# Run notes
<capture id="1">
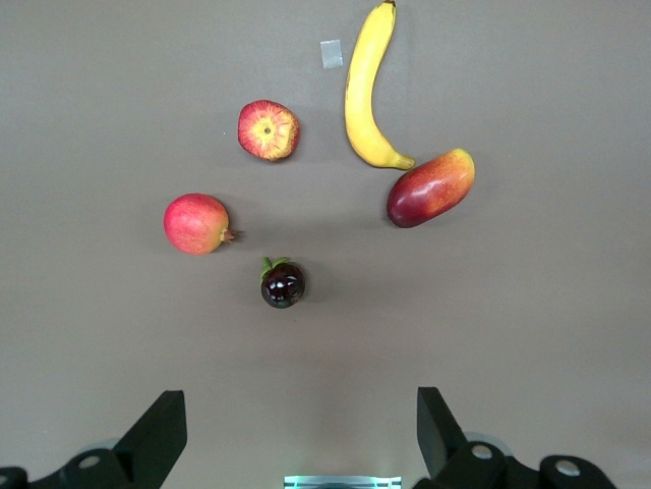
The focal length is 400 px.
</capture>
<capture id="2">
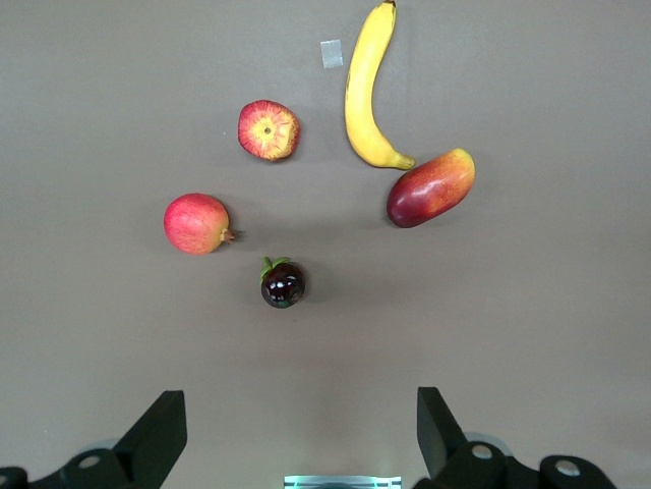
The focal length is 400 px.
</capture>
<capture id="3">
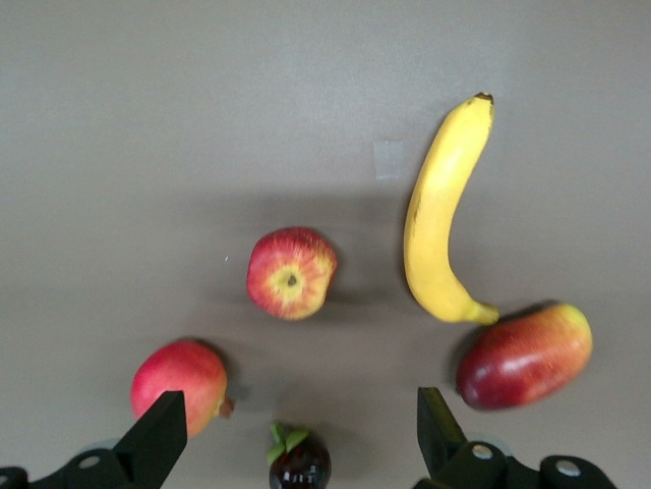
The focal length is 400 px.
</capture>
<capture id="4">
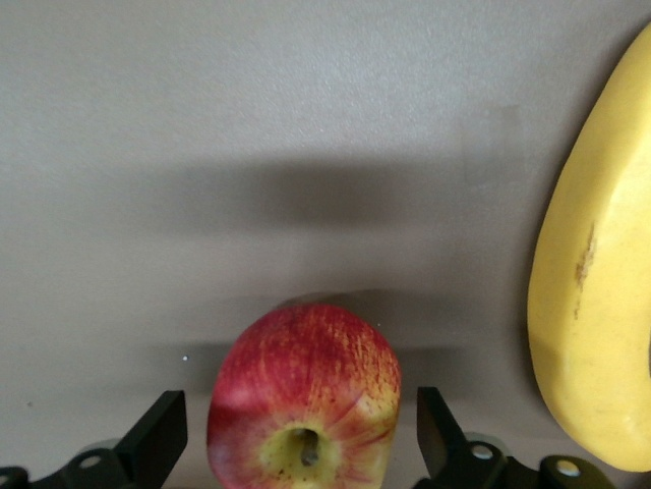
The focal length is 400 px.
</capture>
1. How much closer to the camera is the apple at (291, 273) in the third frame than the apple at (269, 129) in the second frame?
15.4 cm
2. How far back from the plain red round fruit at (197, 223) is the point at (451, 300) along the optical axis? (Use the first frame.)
roughly 9.2 cm
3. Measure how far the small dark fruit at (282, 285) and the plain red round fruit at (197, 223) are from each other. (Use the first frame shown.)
roughly 12.9 cm
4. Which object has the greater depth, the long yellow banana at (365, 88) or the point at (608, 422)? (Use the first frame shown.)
the point at (608, 422)
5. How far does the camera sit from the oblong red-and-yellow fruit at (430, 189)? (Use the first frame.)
roughly 46.4 cm
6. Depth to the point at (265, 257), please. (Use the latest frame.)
roughly 17.0 cm
